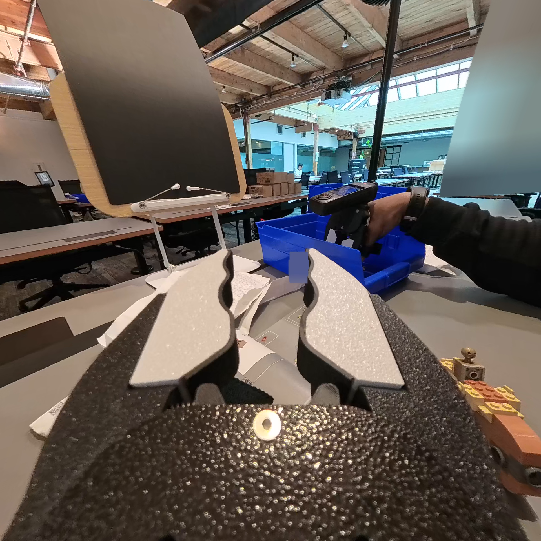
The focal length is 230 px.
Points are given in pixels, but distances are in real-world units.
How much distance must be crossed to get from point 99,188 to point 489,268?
0.660m

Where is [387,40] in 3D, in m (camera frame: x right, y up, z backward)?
(0.619, 1.221, -1.206)

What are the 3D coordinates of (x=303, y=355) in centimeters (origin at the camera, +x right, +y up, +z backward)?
(1.1, -2.8, -7.4)

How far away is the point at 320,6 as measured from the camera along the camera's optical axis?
3564 millimetres

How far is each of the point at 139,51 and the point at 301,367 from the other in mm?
647

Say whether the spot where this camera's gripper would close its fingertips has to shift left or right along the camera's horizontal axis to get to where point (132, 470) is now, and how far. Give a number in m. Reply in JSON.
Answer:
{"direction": "left", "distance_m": 0.025}

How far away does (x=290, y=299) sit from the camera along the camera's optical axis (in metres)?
0.404

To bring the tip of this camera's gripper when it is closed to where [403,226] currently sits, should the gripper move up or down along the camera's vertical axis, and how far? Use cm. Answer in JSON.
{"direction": "up", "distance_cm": 6.9}

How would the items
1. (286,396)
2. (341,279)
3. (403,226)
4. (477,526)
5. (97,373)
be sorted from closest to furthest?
(477,526) < (97,373) < (341,279) < (286,396) < (403,226)

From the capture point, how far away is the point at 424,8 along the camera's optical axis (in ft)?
12.216

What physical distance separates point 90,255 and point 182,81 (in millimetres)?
1330

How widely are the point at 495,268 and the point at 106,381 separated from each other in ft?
1.608

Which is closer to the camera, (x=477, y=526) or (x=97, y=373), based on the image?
(x=477, y=526)

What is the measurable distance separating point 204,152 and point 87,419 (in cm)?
56.2

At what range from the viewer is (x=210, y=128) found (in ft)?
1.726

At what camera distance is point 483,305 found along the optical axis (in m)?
0.369

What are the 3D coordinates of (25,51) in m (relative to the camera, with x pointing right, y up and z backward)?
(-4.101, 3.653, -3.795)

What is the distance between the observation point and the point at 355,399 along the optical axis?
2.47 inches

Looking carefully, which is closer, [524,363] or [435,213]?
[524,363]

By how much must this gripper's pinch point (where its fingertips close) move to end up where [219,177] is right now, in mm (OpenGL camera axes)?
(-121, 210, -398)

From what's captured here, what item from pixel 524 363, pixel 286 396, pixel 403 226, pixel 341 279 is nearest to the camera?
pixel 341 279

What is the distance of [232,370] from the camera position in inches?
3.00

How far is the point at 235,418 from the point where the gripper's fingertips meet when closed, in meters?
0.103

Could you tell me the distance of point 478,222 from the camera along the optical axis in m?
0.346

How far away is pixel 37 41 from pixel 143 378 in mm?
6459

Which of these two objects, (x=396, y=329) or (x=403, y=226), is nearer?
(x=396, y=329)

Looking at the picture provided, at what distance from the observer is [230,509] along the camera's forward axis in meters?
0.038
